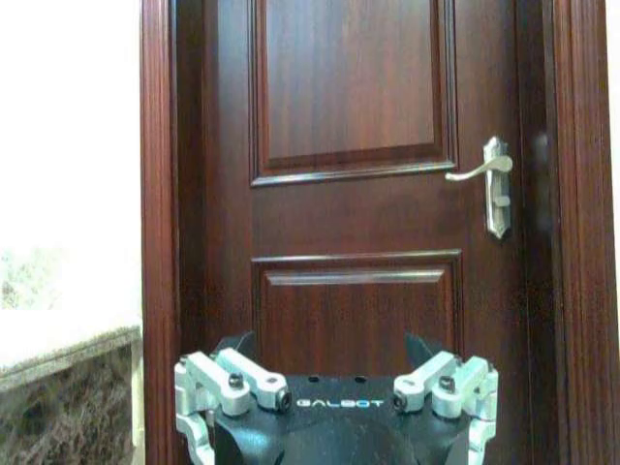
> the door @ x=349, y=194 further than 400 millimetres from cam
Yes
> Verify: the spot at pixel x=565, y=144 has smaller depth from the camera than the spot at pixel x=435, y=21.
Yes
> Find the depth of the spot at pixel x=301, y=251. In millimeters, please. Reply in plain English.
Estimated at 693 millimetres.
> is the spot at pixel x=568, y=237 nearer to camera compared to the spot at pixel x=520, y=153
Yes
